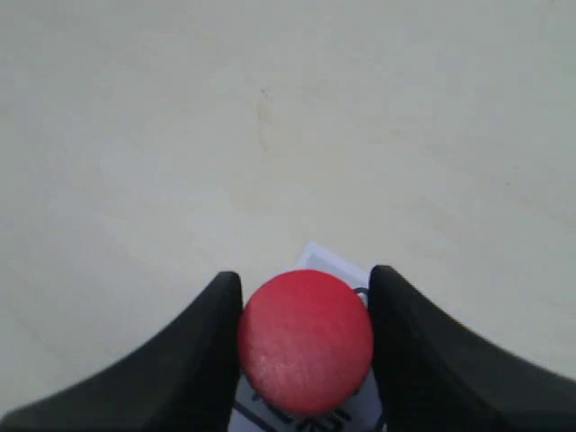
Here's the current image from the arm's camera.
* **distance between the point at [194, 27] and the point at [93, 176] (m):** 0.108
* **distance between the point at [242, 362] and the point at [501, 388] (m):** 0.062
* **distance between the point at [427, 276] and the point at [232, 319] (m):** 0.107
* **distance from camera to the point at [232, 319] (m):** 0.103
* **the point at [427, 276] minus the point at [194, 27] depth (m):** -0.079
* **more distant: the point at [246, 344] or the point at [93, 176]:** point at [93, 176]
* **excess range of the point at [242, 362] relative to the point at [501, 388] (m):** 0.046
